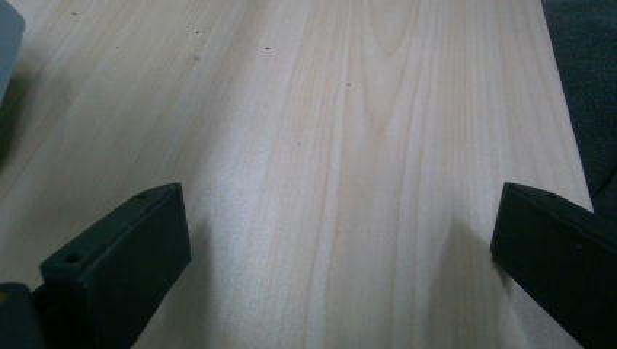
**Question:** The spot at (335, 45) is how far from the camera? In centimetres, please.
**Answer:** 13.8 cm

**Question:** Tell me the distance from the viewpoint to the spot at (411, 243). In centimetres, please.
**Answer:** 10.0 cm

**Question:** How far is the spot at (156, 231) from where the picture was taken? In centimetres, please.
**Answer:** 7.1 cm

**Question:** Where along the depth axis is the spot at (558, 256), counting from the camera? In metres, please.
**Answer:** 0.065 m

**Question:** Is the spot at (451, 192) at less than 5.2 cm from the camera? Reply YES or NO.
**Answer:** NO

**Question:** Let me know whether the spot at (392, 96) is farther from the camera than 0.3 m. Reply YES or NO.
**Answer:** NO

